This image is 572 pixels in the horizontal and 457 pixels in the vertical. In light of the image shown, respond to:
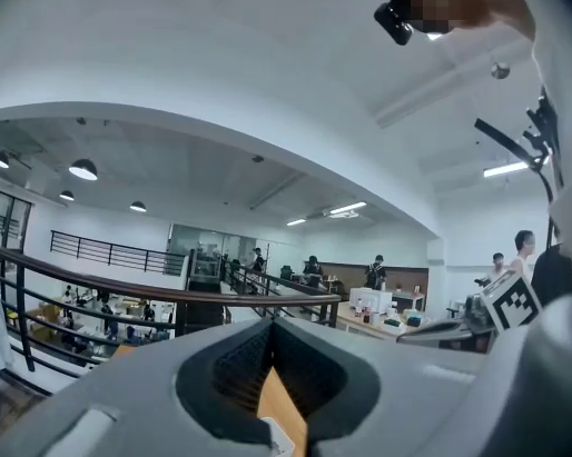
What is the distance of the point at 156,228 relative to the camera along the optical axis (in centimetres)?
502.4

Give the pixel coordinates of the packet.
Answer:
(280,444)

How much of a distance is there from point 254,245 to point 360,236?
3.771 meters

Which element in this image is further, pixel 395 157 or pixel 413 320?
pixel 395 157

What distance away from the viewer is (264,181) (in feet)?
16.119

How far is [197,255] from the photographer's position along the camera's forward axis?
5.752 meters

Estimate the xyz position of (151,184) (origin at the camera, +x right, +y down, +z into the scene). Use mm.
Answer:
(-4722, -1650, 4883)

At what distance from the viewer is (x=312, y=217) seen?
5.571m

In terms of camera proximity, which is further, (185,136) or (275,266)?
(275,266)

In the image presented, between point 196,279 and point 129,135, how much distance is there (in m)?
5.205

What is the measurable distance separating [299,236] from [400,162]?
4825 mm

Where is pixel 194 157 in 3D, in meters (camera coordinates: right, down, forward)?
(-2.288, -1.833, 3.747)

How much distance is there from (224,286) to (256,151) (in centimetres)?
546.9

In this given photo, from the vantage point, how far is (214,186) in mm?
5288

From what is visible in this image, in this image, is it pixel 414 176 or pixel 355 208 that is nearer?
pixel 414 176

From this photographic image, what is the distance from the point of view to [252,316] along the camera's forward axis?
3.128 meters

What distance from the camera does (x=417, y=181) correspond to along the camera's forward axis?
110.25 inches

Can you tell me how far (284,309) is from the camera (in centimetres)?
229.3
